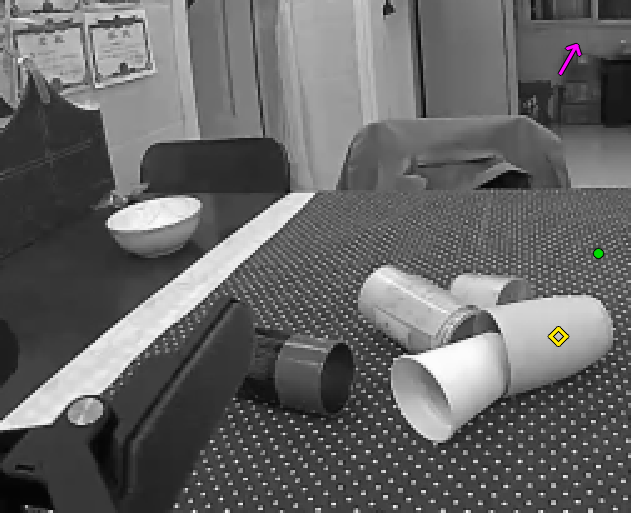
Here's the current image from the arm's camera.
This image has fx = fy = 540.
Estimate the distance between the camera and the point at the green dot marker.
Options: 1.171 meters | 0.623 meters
0.623 meters
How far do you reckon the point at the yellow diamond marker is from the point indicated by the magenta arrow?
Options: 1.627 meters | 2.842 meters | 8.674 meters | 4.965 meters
4.965 meters
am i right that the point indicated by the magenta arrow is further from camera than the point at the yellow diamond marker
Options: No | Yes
Yes
